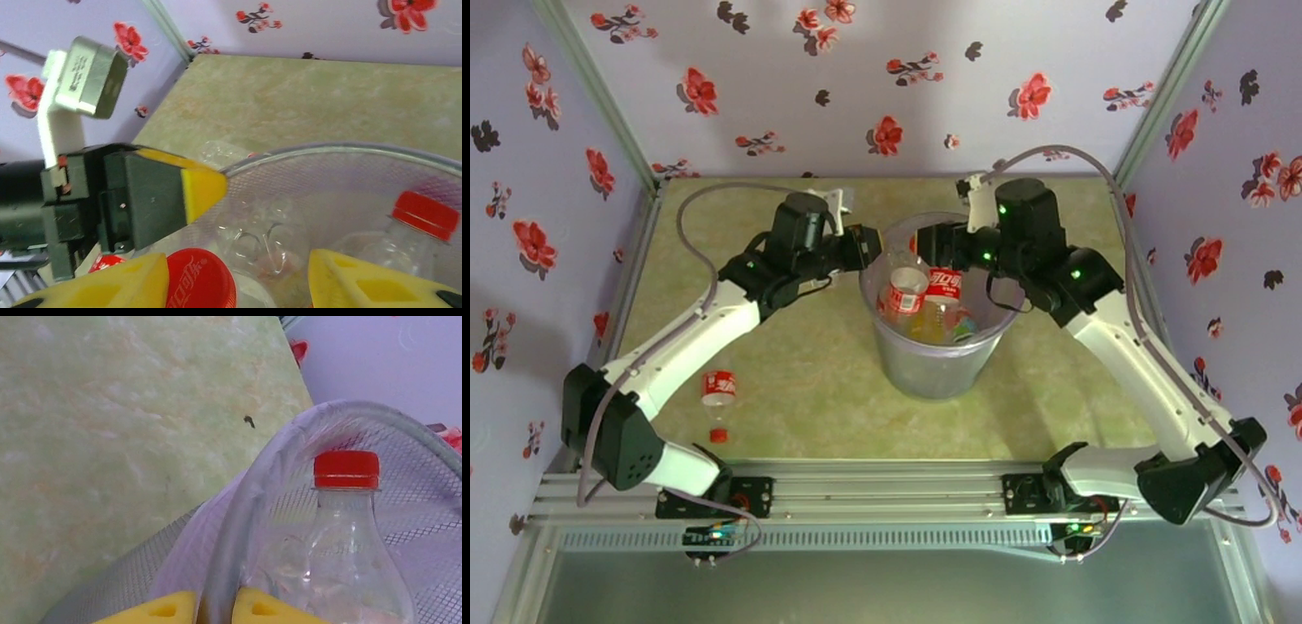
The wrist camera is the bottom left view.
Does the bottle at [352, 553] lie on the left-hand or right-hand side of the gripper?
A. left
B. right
B. right
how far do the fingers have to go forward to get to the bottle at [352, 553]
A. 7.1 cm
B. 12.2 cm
A. 7.1 cm
